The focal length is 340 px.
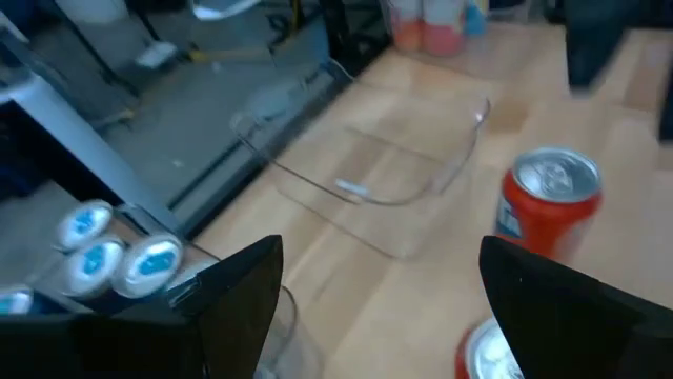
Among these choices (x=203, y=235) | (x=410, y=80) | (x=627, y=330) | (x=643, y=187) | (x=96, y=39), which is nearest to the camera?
(x=627, y=330)

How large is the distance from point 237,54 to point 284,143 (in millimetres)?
2793

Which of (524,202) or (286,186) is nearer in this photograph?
(524,202)

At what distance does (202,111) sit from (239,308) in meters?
2.631

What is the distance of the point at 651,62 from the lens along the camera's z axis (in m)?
0.464

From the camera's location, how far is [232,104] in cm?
240.0

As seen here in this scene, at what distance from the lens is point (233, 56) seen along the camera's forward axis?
9.595 ft

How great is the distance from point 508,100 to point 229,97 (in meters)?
2.323

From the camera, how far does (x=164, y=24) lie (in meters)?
3.628

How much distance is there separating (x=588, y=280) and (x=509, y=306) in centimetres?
2.1

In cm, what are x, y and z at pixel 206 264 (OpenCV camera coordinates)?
(-9.5, 5.1, 24.3)

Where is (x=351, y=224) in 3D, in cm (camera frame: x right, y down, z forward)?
(1.4, 3.7, 40.3)

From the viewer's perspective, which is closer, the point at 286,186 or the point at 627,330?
the point at 627,330

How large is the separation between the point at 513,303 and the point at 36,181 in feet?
10.190

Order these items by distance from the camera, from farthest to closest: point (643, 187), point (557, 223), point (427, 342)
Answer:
point (643, 187) > point (427, 342) > point (557, 223)

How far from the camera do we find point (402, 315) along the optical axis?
32.4 centimetres

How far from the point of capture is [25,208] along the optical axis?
2202mm

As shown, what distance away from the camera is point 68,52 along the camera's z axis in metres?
3.122

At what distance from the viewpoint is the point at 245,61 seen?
9.226 ft

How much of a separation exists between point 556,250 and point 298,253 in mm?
255

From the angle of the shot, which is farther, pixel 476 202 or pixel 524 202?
pixel 476 202

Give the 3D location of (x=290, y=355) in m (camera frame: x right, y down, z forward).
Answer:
(-0.046, 0.153, 0.320)

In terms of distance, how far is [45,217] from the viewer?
2.094 meters
